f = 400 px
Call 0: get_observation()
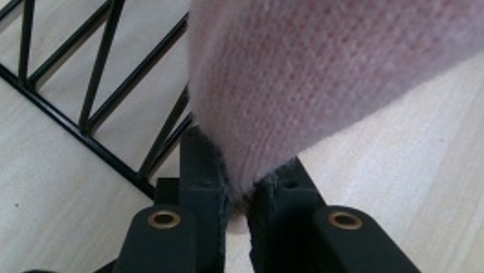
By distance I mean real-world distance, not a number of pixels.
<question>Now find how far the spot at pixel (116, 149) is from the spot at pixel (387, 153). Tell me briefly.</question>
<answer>Straight line: 12.4 centimeters.</answer>
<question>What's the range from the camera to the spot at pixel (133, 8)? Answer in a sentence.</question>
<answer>I'd estimate 18.4 centimeters.</answer>
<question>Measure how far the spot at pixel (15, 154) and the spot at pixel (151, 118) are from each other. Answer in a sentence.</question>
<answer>It comes to 5.9 centimeters.</answer>
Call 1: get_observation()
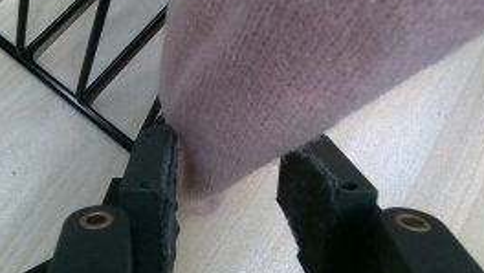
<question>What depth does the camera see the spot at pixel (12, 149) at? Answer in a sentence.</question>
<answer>The depth is 15.3 centimeters.</answer>
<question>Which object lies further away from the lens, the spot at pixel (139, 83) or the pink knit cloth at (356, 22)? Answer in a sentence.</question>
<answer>The spot at pixel (139, 83) lies farther out.</answer>
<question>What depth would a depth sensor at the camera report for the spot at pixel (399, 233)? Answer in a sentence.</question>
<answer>I'd say 7.0 centimeters.</answer>
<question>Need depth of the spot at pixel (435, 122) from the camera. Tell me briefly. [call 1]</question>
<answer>Depth: 20.1 centimeters.</answer>
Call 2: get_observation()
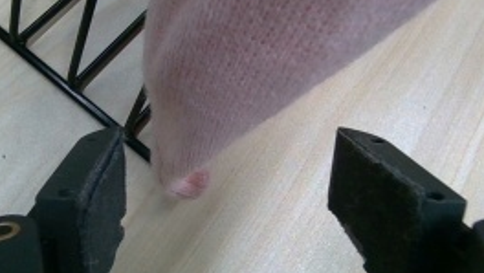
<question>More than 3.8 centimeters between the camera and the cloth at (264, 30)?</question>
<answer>yes</answer>
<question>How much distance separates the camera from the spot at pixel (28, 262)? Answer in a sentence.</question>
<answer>I'd estimate 5.4 centimeters.</answer>
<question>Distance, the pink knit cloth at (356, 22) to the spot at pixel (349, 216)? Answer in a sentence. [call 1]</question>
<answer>I get 3.6 centimeters.</answer>
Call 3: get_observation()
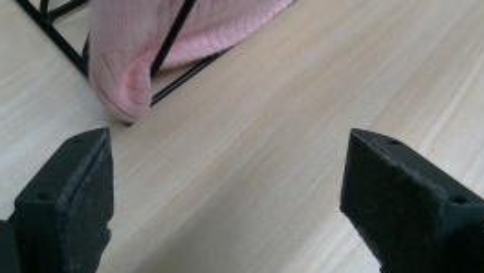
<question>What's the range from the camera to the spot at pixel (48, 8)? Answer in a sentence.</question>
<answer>It's 18.0 centimeters away.</answer>
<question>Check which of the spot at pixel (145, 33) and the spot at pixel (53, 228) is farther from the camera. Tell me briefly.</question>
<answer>Probably the spot at pixel (145, 33).</answer>
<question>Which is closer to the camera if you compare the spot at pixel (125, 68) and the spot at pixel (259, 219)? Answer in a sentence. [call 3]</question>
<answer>The spot at pixel (125, 68) is closest.</answer>
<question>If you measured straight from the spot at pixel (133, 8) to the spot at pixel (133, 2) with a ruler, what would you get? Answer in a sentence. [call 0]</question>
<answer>My estimate is 0.3 centimeters.</answer>
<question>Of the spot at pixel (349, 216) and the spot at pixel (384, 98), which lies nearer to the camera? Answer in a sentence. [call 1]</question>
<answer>The spot at pixel (349, 216) is closest.</answer>
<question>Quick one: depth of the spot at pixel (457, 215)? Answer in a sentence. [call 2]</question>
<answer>I'd estimate 7.6 centimeters.</answer>
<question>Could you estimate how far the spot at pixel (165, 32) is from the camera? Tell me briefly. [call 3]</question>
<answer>About 13.9 centimeters from the camera.</answer>
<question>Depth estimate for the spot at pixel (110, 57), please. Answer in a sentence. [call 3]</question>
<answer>It's 12.4 centimeters away.</answer>
